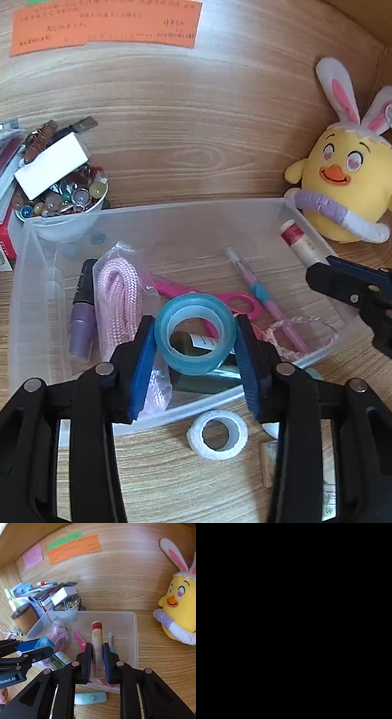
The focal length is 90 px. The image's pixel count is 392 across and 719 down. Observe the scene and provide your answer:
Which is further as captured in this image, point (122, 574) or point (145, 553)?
point (122, 574)

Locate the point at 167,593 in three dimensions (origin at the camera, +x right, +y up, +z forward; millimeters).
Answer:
(192, 76, 197)

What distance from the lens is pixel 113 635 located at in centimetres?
24.8

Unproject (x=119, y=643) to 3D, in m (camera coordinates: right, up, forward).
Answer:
(0.055, -0.058, 0.227)

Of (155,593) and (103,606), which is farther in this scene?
(103,606)

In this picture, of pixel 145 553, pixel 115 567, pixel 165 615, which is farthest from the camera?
pixel 115 567

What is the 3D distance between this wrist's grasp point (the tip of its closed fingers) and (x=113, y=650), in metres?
0.10

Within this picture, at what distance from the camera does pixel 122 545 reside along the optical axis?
19.5 centimetres

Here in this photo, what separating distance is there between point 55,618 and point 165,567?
1.269 feet

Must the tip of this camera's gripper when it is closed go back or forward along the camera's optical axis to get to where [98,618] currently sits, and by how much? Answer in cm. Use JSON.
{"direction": "forward", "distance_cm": 10.3}

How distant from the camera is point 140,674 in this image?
0.07m

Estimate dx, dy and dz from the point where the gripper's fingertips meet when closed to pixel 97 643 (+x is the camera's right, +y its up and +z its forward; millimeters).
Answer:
(1, 10, -10)

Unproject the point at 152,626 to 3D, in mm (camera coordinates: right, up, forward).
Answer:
(166, -17, 250)

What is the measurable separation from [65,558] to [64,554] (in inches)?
0.60

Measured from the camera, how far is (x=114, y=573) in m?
0.26

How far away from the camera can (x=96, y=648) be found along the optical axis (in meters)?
0.11

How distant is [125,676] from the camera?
0.201 feet

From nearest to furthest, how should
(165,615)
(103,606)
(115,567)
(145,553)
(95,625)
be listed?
1. (95,625)
2. (165,615)
3. (145,553)
4. (115,567)
5. (103,606)

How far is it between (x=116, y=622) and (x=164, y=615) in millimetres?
120

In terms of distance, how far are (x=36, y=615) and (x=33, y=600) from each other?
8.7 centimetres

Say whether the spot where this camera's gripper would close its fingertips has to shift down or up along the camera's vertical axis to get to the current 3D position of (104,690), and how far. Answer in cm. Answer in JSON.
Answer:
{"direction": "down", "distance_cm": 9.3}

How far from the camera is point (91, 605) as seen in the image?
0.37 m

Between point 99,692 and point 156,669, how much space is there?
133 millimetres

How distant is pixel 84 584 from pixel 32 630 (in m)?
0.23

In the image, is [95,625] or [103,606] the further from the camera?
[103,606]

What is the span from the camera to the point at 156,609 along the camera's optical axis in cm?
29.4

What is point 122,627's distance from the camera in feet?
0.76
